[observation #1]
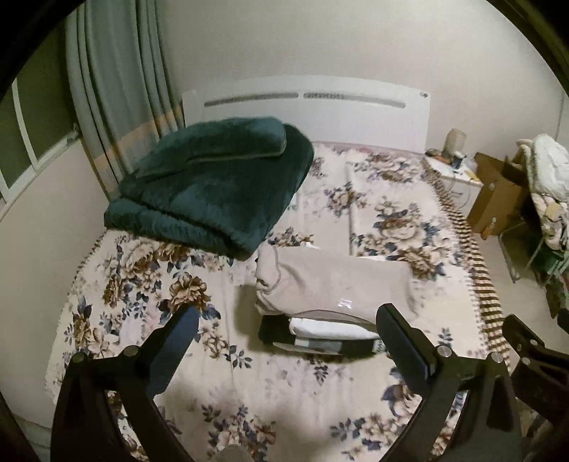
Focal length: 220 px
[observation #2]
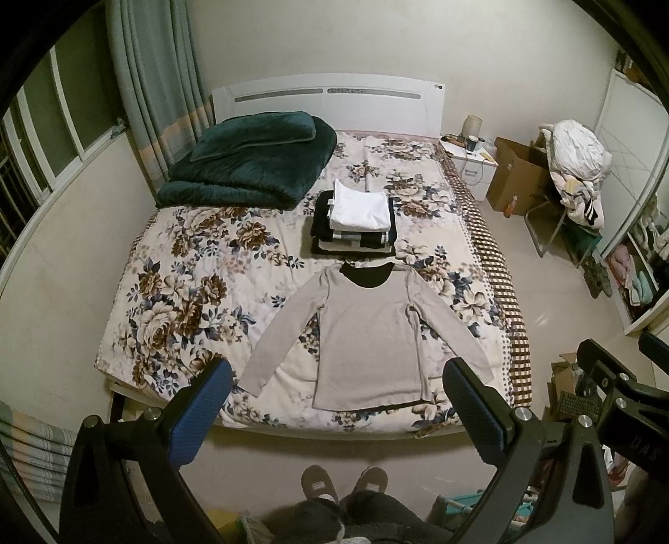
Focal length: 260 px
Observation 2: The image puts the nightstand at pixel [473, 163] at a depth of 1571 mm.
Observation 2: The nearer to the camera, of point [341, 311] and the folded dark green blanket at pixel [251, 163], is point [341, 311].
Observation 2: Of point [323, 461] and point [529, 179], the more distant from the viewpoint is point [529, 179].
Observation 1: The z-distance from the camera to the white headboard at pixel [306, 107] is 1227 mm.
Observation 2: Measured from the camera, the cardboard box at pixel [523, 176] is 1517 mm away.
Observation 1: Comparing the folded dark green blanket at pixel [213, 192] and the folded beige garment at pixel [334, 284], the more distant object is the folded dark green blanket.
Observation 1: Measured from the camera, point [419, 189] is 918 mm away.
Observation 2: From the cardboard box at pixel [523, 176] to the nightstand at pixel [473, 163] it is 478 mm.
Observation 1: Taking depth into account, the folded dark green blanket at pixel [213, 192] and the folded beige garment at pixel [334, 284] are 501 mm apart.
